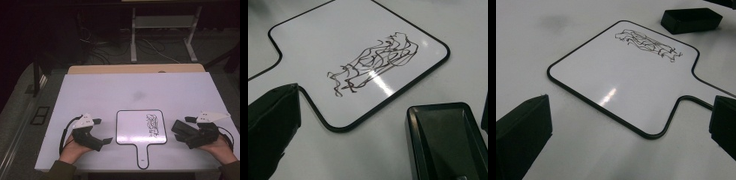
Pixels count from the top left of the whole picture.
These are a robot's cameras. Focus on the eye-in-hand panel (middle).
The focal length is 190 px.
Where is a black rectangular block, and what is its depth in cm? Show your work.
Pixel: (448, 141)
Edge pixels: (409, 146), (483, 140)
Size in pixels = √((483 − 409)² + (146 − 140)²) = 74 px
Actual size ≈ 5.0 cm
Distance from the camera = focal length × actual size / size in pixels = 190 × 5.0 / 74 = 12.8 cm
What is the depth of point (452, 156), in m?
0.124
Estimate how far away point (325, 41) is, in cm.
24.7
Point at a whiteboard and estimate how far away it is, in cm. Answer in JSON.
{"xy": [352, 45], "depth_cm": 23.7}
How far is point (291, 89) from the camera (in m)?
0.080
